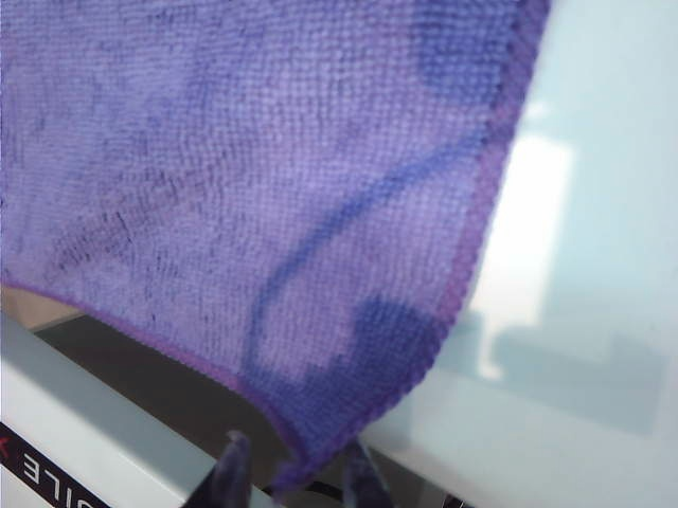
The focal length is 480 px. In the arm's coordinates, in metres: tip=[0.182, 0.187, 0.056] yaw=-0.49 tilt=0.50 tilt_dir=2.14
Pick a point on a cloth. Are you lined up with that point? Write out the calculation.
Cloth: at (255, 184)
Spot straight below the gripper: (348, 384)
Error right in the image ≈ -0.025 m
Error up in the image ≈ 0.045 m
Image right, in the arm's axes = (cos(yaw), sin(yaw)) = (cos(-0.49), sin(-0.49)) = (0.882, -0.471)
Image up, in the arm's axes = (-sin(yaw), cos(yaw)) = (0.471, 0.882)
Move = error right × image right + error up × image up = -0.025 × (0.882, -0.471) + 0.045 × (0.471, 0.882) = (-0.001, 0.051) m
Goal = tip + move = (0.182, 0.187) + (-0.001, 0.051) = (0.181, 0.238) m
Distance to move = √((-0.001)² + 0.051²) = 0.051 m
Lined up (within 0.02 m)? 0.051 ≥ 0.02, so no
